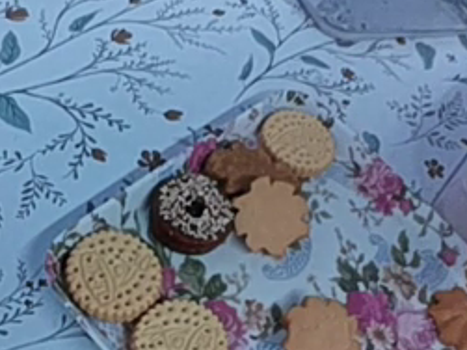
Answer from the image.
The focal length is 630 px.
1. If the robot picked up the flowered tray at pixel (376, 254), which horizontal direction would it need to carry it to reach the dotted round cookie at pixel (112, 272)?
Left
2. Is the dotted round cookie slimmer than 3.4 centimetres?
Nope
